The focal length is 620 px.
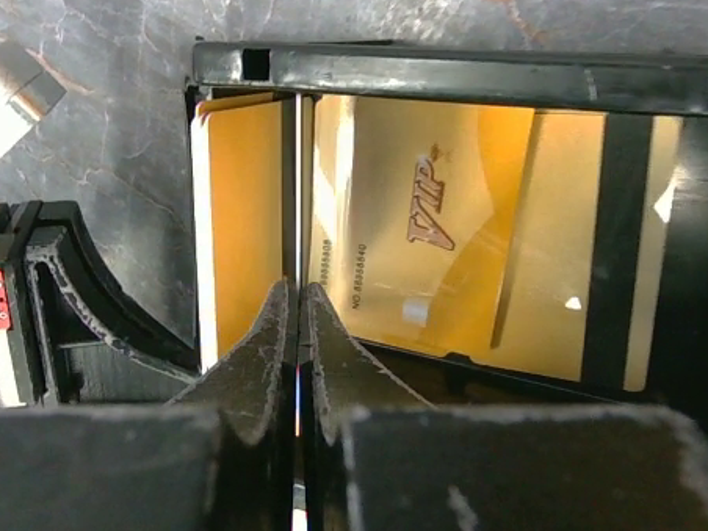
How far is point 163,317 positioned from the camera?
10.79 inches

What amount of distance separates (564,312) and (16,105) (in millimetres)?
169

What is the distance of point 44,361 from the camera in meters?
0.195

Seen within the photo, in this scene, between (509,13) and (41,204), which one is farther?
(41,204)

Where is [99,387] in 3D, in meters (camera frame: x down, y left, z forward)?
(0.044, 0.092, 0.219)

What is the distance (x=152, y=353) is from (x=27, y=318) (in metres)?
0.049

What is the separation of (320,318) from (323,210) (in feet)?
0.331

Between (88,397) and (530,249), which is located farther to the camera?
(88,397)

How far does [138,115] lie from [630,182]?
18.3 centimetres

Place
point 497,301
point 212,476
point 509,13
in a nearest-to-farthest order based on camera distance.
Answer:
point 212,476 → point 509,13 → point 497,301

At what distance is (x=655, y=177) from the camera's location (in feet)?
0.577

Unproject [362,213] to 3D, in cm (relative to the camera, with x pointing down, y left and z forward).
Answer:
(-1.8, -0.3, 20.8)

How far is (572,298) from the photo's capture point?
0.192 metres

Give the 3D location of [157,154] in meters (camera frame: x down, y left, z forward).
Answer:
(-0.046, 0.081, 0.246)

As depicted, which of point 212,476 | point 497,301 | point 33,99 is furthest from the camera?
point 497,301

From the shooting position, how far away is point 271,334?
0.107 m

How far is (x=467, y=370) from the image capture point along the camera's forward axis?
0.688 feet

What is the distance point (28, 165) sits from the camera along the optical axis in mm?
276

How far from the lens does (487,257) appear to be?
0.648 feet

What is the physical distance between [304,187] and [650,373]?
0.120 metres

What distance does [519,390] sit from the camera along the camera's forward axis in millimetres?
203
